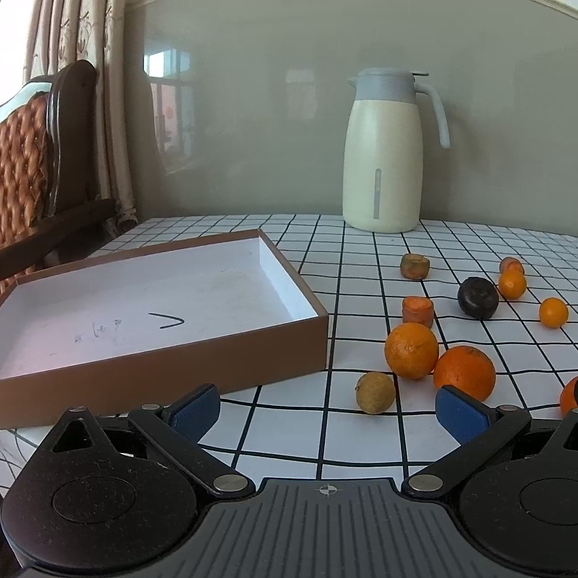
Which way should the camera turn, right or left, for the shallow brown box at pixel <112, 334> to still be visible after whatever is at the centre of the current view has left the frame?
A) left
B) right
A) left
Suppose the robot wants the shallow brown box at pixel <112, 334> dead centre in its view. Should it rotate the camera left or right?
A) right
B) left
B) left
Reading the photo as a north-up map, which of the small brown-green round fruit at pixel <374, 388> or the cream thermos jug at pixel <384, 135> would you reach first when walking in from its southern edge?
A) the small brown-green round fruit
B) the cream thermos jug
A) the small brown-green round fruit
